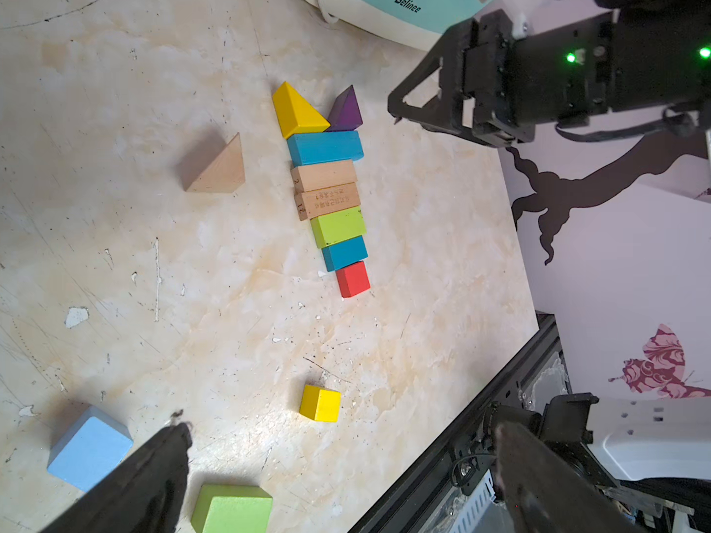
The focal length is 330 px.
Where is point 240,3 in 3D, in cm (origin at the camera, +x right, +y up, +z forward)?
(-11.3, 24.0, 30.9)

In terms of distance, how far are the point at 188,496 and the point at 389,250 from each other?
29.7cm

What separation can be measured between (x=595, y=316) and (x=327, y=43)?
2.192 feet

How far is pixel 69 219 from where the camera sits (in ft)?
0.679

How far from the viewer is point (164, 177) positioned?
24.8 cm

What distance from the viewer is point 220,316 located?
0.875 feet

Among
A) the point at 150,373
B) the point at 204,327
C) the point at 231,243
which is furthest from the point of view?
the point at 231,243

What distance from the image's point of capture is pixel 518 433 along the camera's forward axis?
89 millimetres

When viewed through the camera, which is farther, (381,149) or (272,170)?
(381,149)

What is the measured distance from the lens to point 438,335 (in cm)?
45.8

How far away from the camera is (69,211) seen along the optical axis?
20.7cm

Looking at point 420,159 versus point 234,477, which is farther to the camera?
point 420,159

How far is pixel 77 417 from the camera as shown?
201mm

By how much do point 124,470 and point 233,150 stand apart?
231 millimetres

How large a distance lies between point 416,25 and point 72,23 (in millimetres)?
383

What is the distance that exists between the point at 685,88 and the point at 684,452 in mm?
284

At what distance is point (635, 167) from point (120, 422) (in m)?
0.765

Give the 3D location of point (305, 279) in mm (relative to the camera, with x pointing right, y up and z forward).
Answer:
(-51, -12, 326)

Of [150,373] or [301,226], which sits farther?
[301,226]

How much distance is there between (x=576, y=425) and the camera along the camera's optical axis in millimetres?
391

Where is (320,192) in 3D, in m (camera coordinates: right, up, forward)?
(-0.037, 0.071, 0.332)

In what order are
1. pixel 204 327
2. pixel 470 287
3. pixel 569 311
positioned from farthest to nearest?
pixel 569 311
pixel 470 287
pixel 204 327

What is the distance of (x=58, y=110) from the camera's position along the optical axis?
0.683 feet
